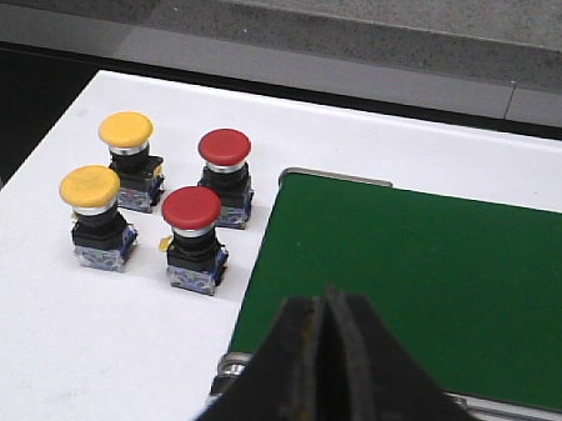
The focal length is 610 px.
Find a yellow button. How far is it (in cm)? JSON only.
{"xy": [90, 185], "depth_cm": 40.7}
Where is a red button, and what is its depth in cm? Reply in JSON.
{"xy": [224, 146], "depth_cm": 44.6}
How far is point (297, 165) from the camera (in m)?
0.551
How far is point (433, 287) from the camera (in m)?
0.373
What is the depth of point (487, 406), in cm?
32.2
